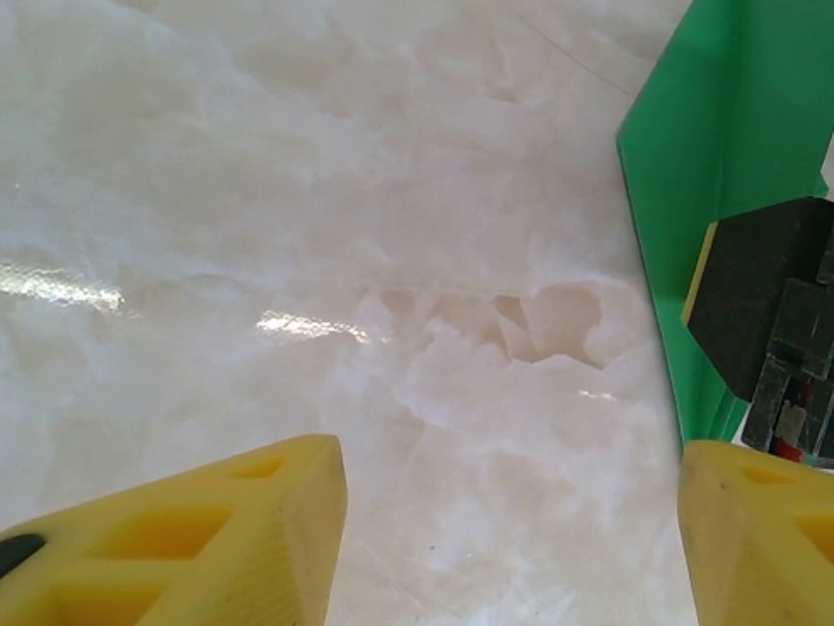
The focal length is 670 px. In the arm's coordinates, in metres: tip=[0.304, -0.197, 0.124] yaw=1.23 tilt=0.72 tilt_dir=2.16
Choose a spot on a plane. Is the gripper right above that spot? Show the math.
Plane: at (742, 101)
Where the gripper would land: (332, 377)
Error right in the image ≈ 0.148 m
Error up in the image ≈ 0.097 m
Image right, in the arm's axes = (cos(yaw), sin(yaw)) = (cos(1.23), sin(1.23)) = (0.334, 0.942)
Image up, in the arm's axes = (-sin(yaw), cos(yaw)) = (-0.942, 0.334)
Move = error right · image right + error up · image up = 0.148 · (0.334, 0.942) + 0.097 · (-0.942, 0.334) = (-0.042, 0.172) m
New position = tip + move = (0.304, -0.197) + (-0.042, 0.172) = (0.262, -0.025) m
Length of the move = √((-0.042)² + 0.172²) = 0.177 m
Lined up (within 0.02 m)? 0.177 ≥ 0.02, so no
